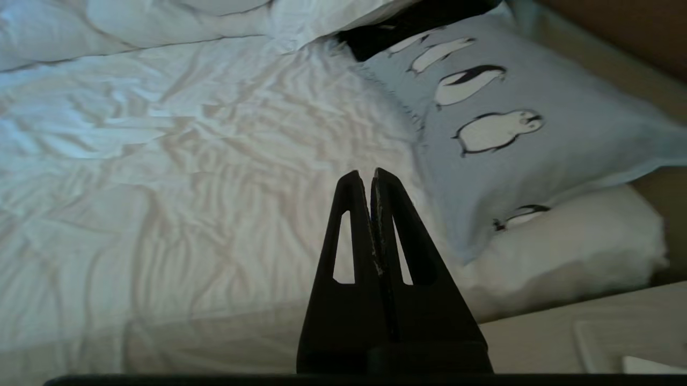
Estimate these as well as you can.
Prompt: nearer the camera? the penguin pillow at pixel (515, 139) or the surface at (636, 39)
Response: The penguin pillow at pixel (515, 139) is nearer.

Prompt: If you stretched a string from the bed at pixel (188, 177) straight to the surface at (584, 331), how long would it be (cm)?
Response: ~73.9 centimeters

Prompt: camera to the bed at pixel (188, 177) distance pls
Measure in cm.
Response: The depth is 71.8 centimeters.

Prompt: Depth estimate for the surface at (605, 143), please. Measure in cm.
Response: The depth is 46.4 centimeters.

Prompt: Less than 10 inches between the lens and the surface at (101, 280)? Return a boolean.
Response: false

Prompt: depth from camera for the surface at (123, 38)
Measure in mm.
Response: I'd say 1232 millimeters.

